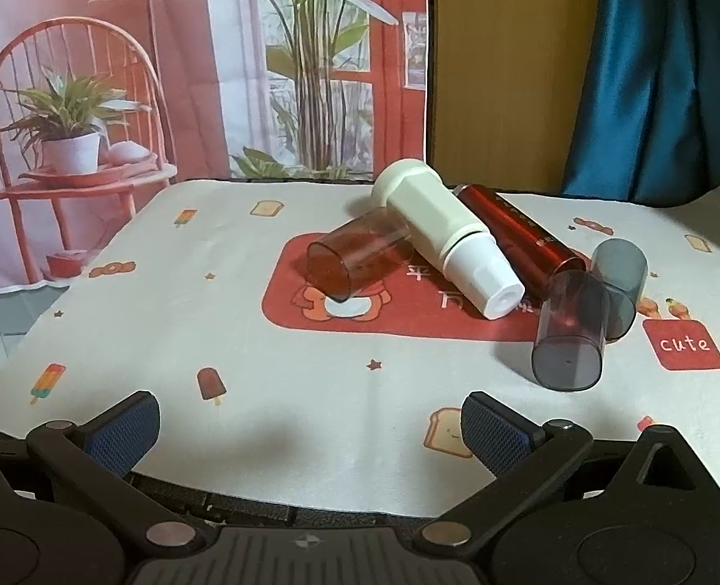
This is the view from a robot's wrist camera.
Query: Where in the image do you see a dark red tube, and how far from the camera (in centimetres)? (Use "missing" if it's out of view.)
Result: (517, 237), 48.1 cm
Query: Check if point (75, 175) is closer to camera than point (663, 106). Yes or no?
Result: no
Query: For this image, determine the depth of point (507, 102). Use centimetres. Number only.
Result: 71.4
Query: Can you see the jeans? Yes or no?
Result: no
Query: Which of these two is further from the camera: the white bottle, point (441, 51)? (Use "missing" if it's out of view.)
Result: point (441, 51)
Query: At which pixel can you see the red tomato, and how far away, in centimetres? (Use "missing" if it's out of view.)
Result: missing
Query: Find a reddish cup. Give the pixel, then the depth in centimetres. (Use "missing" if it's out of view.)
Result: (359, 260), 44.3 cm
